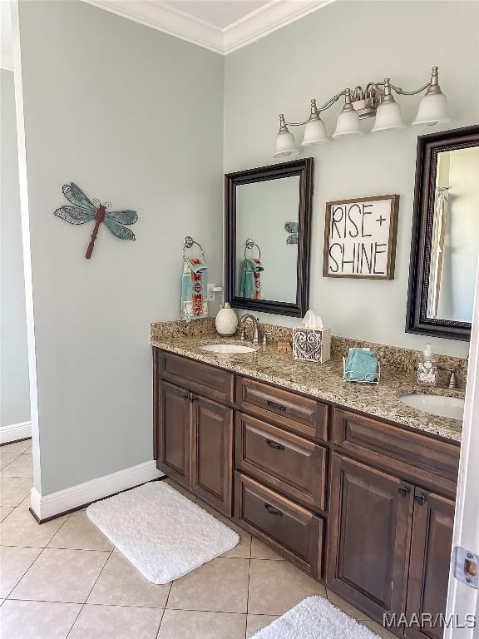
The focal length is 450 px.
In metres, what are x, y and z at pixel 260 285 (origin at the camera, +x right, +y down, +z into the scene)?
(0.14, -0.22, 2.89)

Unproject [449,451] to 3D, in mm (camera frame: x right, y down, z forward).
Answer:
(690, 433, 1483)

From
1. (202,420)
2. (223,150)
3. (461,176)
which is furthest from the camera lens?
(223,150)

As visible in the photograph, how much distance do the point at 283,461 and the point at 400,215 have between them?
1.28 metres

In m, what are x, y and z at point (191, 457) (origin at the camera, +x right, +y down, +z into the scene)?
(-0.28, 0.81, 2.64)

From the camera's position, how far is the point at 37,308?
2391 mm

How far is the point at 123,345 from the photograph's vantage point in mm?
2752

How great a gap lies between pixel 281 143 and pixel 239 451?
167cm

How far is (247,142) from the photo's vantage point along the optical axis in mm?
2906

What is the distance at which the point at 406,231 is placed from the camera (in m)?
2.13

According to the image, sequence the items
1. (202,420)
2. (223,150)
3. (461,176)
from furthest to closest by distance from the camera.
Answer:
(223,150)
(202,420)
(461,176)

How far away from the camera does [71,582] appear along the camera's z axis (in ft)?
6.71

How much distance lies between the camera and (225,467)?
2410 millimetres

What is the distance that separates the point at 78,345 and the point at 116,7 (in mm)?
1884

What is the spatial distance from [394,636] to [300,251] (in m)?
1.84

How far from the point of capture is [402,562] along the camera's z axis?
1646mm

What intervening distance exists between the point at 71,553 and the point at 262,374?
1.31m

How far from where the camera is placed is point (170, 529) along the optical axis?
94.6 inches

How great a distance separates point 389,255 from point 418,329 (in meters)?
0.38

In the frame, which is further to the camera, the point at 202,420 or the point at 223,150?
the point at 223,150

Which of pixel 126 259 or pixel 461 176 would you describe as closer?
pixel 461 176

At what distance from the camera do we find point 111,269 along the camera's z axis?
2.64m

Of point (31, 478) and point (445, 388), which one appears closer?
point (445, 388)
